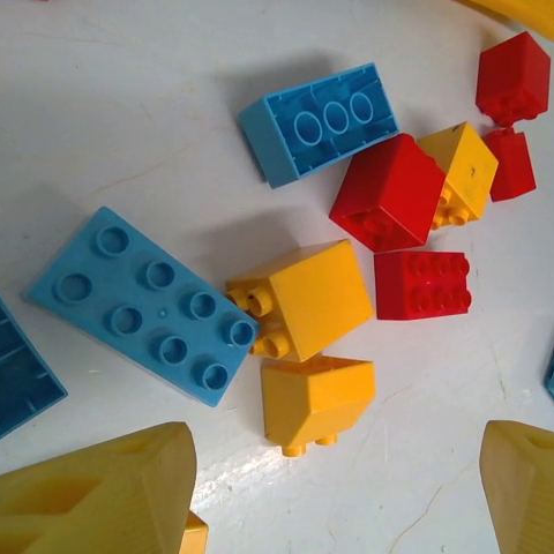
> Which vertical edge of the picture, right or left, is nearest to the big blue lego at (7, 383)?
Left.
> Suppose a coordinate system puts the big blue lego at (7, 383) at a lower x than the yellow lego at (307, 297). Toward which image side, right or left, does x increase?
Right.
> Using column numbers that increase to the right, is the column of the long blue block at (112, 283) the bigger number compared with the yellow lego at (307, 297)?
No.
